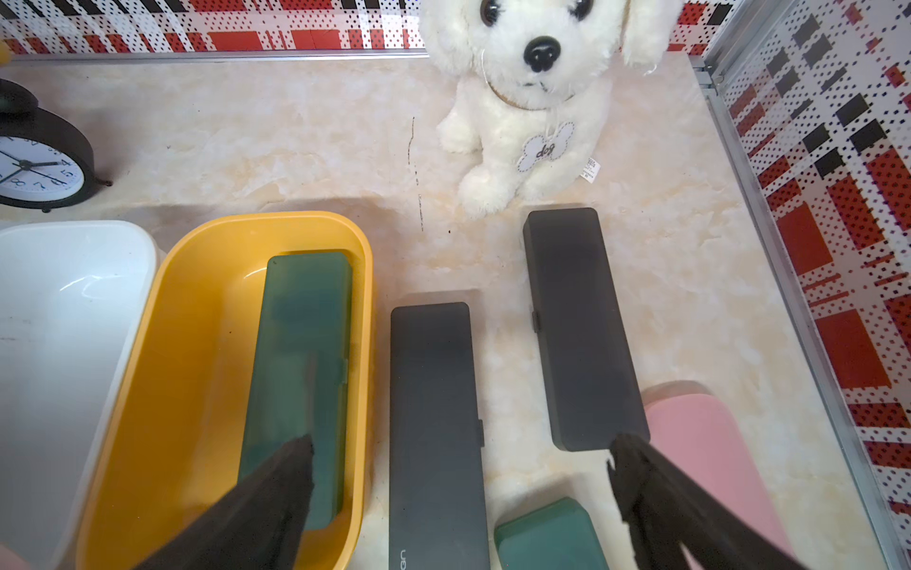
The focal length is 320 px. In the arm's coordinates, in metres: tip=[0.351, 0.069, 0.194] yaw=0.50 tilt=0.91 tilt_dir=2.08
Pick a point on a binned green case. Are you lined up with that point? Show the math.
Binned green case: at (299, 384)
Where the gripper would land, going straight down: (462, 451)
Offset right in the image ≈ -0.128 m
Offset up in the image ≈ 0.043 m
Image right, in the arm's axes = (cos(yaw), sin(yaw)) = (cos(0.50), sin(0.50)) = (0.878, 0.479)
Image up, in the arm's axes = (-sin(yaw), cos(yaw)) = (-0.479, 0.878)
Move = offset right × image right + offset up × image up = -0.128 × (0.878, 0.479) + 0.043 × (-0.479, 0.878) = (-0.133, -0.024) m
Goal = tip + move = (0.351, 0.069) + (-0.133, -0.024) = (0.218, 0.045) m
Length of the move = √((-0.133)² + (-0.024)²) = 0.135 m
Lined up (within 0.02 m)? 0.135 ≥ 0.02, so no
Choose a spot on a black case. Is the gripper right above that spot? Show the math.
Black case: at (596, 410)
Where the gripper would land, going straight down: (462, 451)
Offset right in the image ≈ 0.103 m
Offset up in the image ≈ 0.027 m
Image right, in the arm's axes = (cos(yaw), sin(yaw)) = (cos(0.50), sin(0.50)) = (0.878, 0.479)
Image up, in the arm's axes = (-sin(yaw), cos(yaw)) = (-0.479, 0.878)
Move = offset right × image right + offset up × image up = 0.103 × (0.878, 0.479) + 0.027 × (-0.479, 0.878) = (0.078, 0.073) m
Goal = tip + move = (0.351, 0.069) + (0.078, 0.073) = (0.429, 0.142) m
Length of the move = √(0.078² + 0.073²) = 0.107 m
Lined up (within 0.02 m)? 0.107 ≥ 0.02, so no
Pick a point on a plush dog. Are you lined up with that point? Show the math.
Plush dog: at (529, 52)
Where the gripper would land, going straight down: (462, 451)
Offset right in the image ≈ 0.038 m
Offset up in the image ≈ 0.190 m
Image right, in the arm's axes = (cos(yaw), sin(yaw)) = (cos(0.50), sin(0.50)) = (0.878, 0.479)
Image up, in the arm's axes = (-sin(yaw), cos(yaw)) = (-0.479, 0.878)
Move = offset right × image right + offset up × image up = 0.038 × (0.878, 0.479) + 0.190 × (-0.479, 0.878) = (-0.058, 0.185) m
Goal = tip + move = (0.351, 0.069) + (-0.058, 0.185) = (0.293, 0.254) m
Length of the move = √((-0.058)² + 0.185²) = 0.194 m
Lined up (within 0.02 m)? 0.194 ≥ 0.02, so no
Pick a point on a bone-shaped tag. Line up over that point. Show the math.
Bone-shaped tag: at (542, 147)
Where the gripper would land, going straight down: (462, 451)
Offset right in the image ≈ 0.065 m
Offset up in the image ≈ 0.208 m
Image right, in the arm's axes = (cos(yaw), sin(yaw)) = (cos(0.50), sin(0.50)) = (0.878, 0.479)
Image up, in the arm's axes = (-sin(yaw), cos(yaw)) = (-0.479, 0.878)
Move = offset right × image right + offset up × image up = 0.065 × (0.878, 0.479) + 0.208 × (-0.479, 0.878) = (-0.043, 0.214) m
Goal = tip + move = (0.351, 0.069) + (-0.043, 0.214) = (0.308, 0.283) m
Length of the move = √((-0.043)² + 0.214²) = 0.218 m
Lined up to begin with (within 0.02 m)? 0.218 ≥ 0.02, so no
